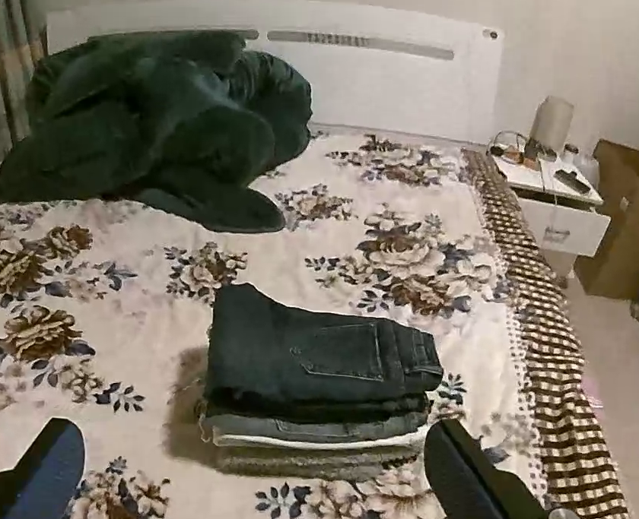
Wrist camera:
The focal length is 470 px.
Estimate the real-world distance between the spot at 10,405 and the spot at 22,87. Measure in cm. Tell me briefly.
Roughly 143.6 cm.

How far do you reckon the spot at 130,367 is from the spot at 191,144 (cm)? Tell me briefly.
roughly 59.1 cm

How far away does the spot at 484,147 sit from the point where this was shot (cm)? Tell me briefly.
The depth is 176.6 cm.

Not the pixel distance, the real one: how far is the spot at 484,147 from the spot at 108,12 (cm)? Tell me briefly.
About 158.9 cm, straight-line.

i need the depth for the spot at 130,367
Measure in cm. Tell me briefly.
Somewhere near 74.4 cm.

camera to the spot at 22,87 distance pls
Measure in cm. Tell me briefly.
I'd estimate 148.8 cm.

When you look at this photo, can you tell me which of the two, the spot at 10,405 or the spot at 108,12, is positioned farther away from the camera that took it? Tell me briefly.
The spot at 108,12 sits farther back.

